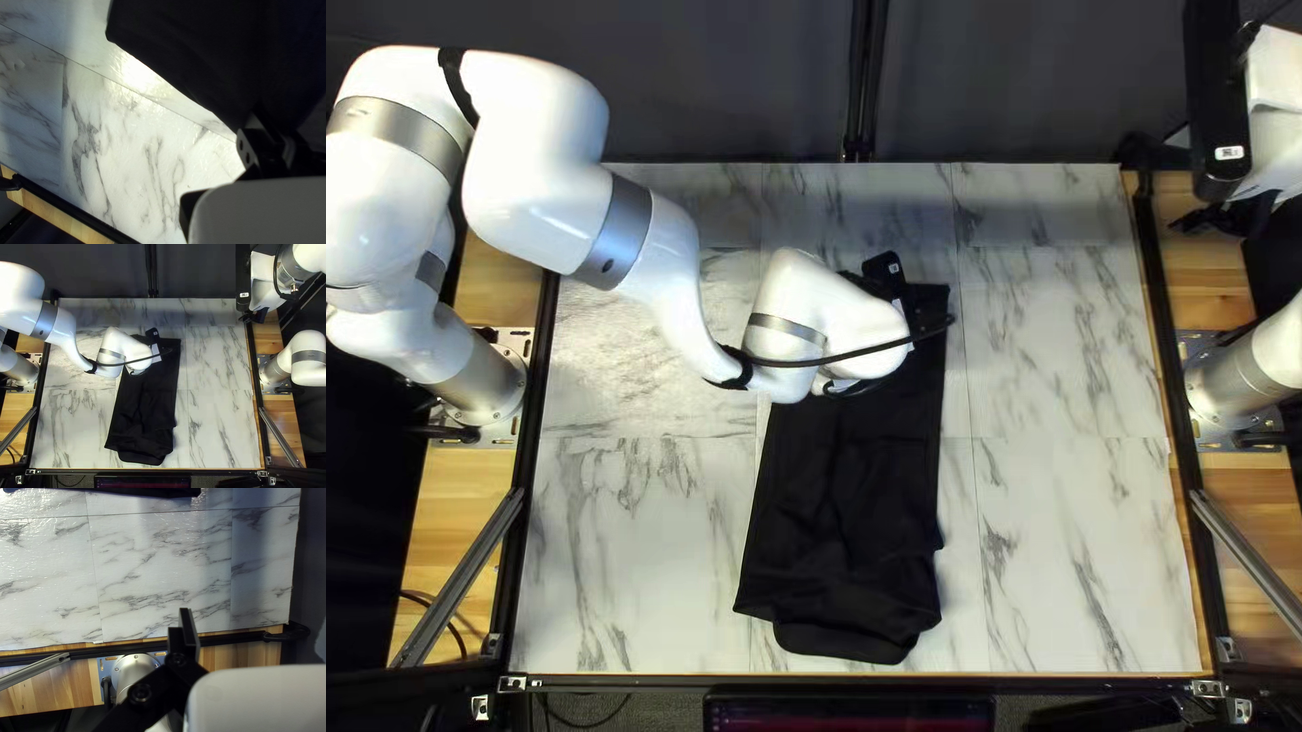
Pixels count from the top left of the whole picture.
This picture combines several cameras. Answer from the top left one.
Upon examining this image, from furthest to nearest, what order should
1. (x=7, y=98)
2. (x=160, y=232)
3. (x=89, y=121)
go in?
1. (x=160, y=232)
2. (x=7, y=98)
3. (x=89, y=121)

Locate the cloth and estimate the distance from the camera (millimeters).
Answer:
(215, 54), 203 millimeters

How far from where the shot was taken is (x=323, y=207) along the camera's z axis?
6.8cm

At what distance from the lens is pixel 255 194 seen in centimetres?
7.2

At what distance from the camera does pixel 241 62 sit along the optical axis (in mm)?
196

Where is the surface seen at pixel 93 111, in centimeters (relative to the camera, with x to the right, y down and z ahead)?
(-8.8, -1.3, 30.8)

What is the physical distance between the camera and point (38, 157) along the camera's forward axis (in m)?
0.416

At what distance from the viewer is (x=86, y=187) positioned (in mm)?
414

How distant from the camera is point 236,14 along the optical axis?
18.4 centimetres

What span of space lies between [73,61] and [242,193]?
25.4 centimetres

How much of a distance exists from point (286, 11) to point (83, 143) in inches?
11.52

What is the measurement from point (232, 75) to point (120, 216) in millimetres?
328

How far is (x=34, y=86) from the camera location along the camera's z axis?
32.2 centimetres

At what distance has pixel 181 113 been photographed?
0.260 meters

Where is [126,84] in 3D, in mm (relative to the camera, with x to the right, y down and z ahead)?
(-40, -40, 267)

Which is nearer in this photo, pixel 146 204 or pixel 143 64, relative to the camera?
pixel 143 64

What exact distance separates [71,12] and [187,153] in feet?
0.632
